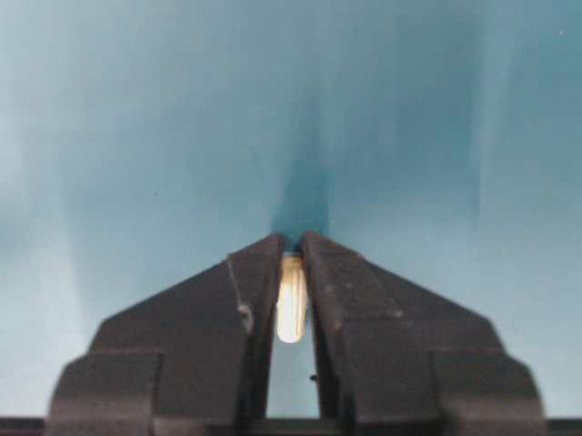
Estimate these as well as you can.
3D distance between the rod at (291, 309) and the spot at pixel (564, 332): 7.9cm
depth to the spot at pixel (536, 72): 14.6cm
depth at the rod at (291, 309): 14.6cm
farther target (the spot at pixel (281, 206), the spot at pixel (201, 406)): The spot at pixel (281, 206)
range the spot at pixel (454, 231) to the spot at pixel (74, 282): 10.3cm
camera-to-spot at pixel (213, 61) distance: 14.5cm
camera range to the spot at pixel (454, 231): 15.7cm
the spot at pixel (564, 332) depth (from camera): 16.5cm
